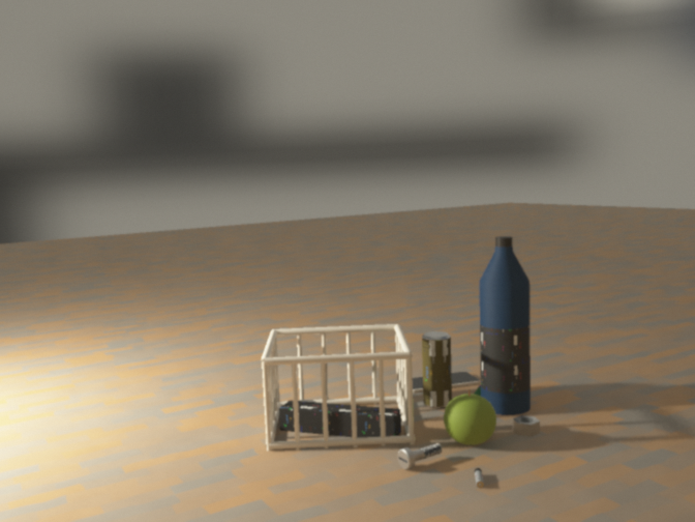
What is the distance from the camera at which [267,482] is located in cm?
105.1

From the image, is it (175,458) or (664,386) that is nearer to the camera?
(175,458)

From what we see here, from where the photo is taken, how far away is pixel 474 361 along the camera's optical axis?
1.631 m

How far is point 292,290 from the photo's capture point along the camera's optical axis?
8.737 feet

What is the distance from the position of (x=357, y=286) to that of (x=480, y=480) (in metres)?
1.710

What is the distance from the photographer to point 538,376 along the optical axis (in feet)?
4.936

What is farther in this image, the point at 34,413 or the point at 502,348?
the point at 34,413

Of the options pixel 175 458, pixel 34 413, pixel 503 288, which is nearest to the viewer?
pixel 175 458

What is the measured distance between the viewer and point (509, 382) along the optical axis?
1.276m

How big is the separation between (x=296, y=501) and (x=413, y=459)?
7.34 inches

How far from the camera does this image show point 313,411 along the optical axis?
1.226 metres

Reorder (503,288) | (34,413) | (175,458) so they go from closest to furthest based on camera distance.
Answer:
(175,458), (503,288), (34,413)

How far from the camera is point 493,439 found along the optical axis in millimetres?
1176

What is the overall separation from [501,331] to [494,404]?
0.436ft

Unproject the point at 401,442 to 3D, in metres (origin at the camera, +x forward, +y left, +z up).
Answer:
(1.167, -0.087, -0.291)

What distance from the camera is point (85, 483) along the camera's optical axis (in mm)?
1071

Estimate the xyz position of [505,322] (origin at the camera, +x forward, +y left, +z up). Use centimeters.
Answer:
(126.3, -27.3, -10.7)

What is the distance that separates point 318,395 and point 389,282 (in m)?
1.353

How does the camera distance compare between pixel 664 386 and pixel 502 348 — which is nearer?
pixel 502 348

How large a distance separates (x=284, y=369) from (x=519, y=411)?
1.850 feet

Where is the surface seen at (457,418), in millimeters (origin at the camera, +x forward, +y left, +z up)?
(1131, -171, -245)

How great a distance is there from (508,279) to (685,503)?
1.488ft

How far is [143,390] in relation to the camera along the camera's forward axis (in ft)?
4.959
